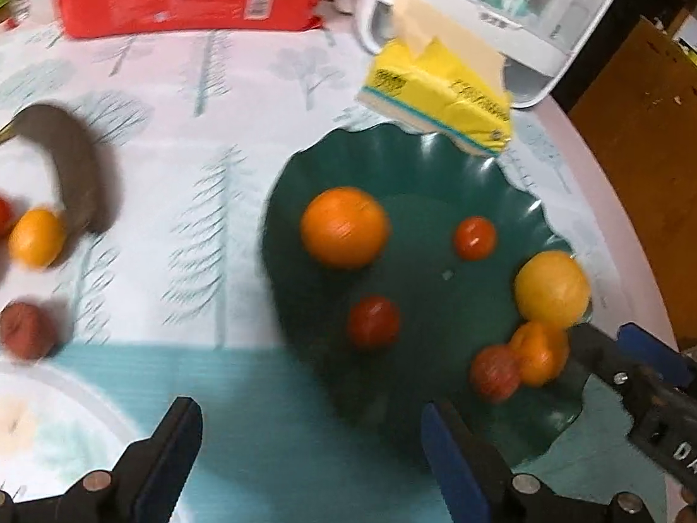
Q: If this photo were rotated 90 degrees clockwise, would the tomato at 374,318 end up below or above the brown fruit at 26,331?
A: Below.
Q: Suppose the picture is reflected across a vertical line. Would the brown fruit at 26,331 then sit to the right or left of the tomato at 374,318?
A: Right.
